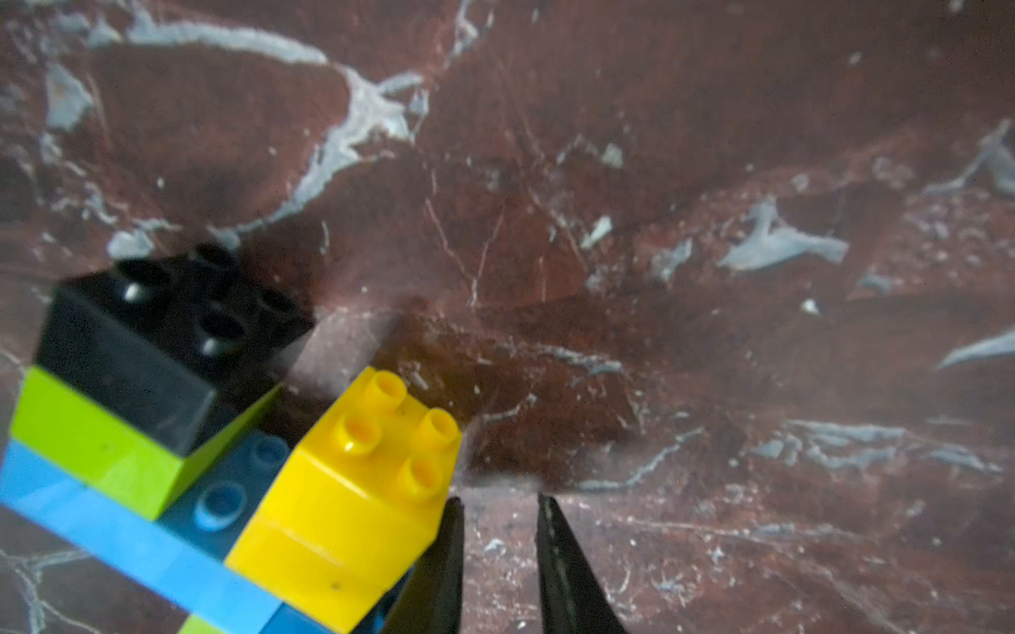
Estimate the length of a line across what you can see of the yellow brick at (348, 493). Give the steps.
True span ≈ 3.2 cm
Edges: (289, 457), (429, 544)
Span in the image = √((429 − 289)² + (544 − 457)²) = 165 px
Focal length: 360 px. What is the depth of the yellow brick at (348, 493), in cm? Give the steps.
Distance from the camera = focal length × true span ÷ span in the image = 360 × 3.2 ÷ 165 = 7.0 cm
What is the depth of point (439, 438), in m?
0.081
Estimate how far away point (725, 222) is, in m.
0.079
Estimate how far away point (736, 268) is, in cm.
8.1
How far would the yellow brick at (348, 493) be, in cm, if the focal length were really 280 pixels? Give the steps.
Distance from the camera = focal length × true span ÷ span in the image = 280 × 3.2 ÷ 165 = 5.4 cm
